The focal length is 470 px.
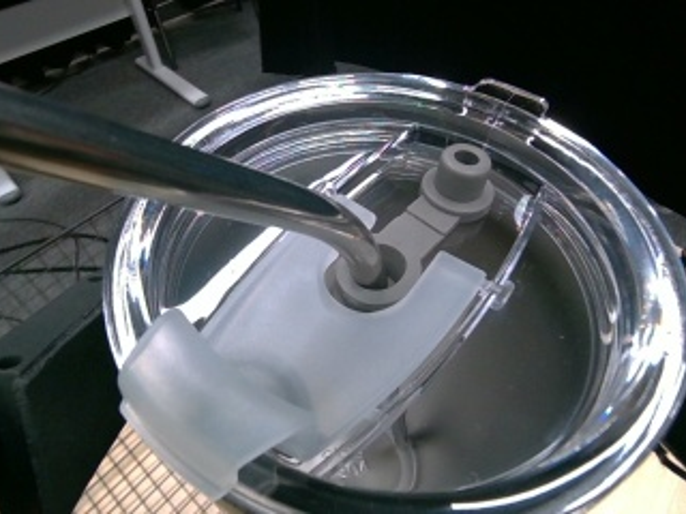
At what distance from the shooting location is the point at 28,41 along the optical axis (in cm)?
164.7

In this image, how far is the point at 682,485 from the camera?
0.337 metres

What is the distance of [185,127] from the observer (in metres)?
1.729

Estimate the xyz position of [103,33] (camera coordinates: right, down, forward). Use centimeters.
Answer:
(-107.6, -100.9, 205.6)

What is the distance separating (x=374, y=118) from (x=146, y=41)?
2.103 metres

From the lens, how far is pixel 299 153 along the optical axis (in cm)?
11.0

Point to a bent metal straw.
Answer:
(93, 150)

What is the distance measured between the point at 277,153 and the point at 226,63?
2.136 meters

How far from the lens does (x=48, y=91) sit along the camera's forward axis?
6.270 ft

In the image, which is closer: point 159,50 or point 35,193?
point 35,193

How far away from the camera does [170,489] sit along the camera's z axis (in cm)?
33.7

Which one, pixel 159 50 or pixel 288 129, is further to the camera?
pixel 159 50

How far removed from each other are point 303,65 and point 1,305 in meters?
1.161

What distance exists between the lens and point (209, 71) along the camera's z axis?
1.975 m

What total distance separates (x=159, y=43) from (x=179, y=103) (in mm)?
475

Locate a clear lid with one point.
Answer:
(476,354)

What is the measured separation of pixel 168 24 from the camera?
227.2 centimetres

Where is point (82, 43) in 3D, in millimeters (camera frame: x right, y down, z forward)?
(-1147, -940, 2009)

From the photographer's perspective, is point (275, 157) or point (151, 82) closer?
point (275, 157)
